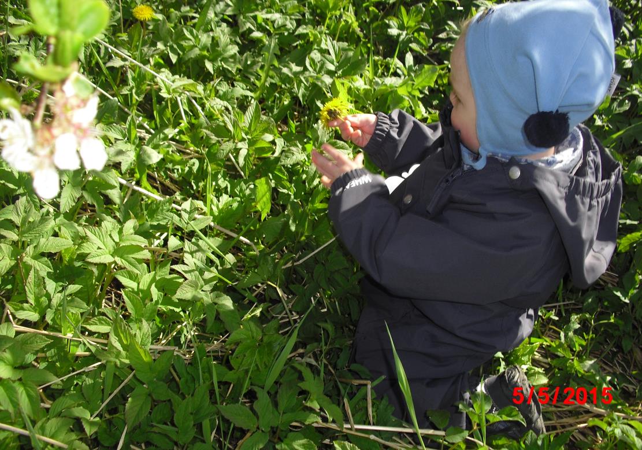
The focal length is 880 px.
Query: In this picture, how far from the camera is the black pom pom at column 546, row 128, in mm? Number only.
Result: 892
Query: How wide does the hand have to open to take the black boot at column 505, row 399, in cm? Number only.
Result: 7.3
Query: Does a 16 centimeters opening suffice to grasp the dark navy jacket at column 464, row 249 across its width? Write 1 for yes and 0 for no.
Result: 0
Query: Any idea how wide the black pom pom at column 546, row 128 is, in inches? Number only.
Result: 1.8
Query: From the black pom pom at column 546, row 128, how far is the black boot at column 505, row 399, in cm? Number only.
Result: 36.5
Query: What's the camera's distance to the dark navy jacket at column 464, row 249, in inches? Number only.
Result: 37.4
